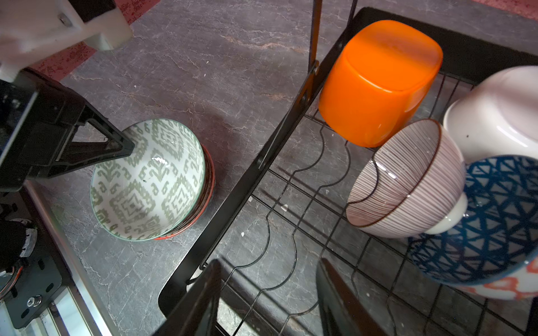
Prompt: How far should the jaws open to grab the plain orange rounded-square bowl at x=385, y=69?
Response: About 0.092 m

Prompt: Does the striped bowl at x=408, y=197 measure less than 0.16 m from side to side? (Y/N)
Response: Y

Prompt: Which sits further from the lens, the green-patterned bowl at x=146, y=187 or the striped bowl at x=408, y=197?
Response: The green-patterned bowl

